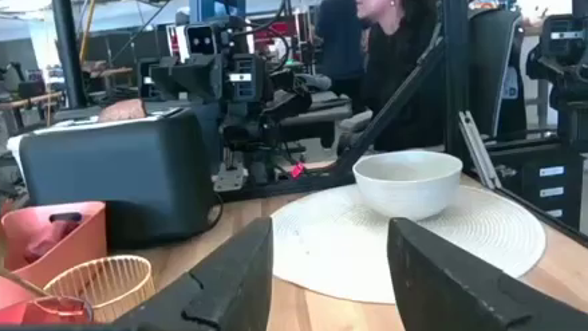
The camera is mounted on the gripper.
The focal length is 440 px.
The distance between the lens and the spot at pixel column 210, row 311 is 62mm.
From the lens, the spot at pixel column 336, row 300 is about 440mm away.
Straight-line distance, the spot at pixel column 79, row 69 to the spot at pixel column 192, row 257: 822mm.
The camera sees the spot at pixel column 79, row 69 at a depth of 1154mm.
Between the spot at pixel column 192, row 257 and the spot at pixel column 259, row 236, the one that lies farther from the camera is the spot at pixel column 192, row 257.
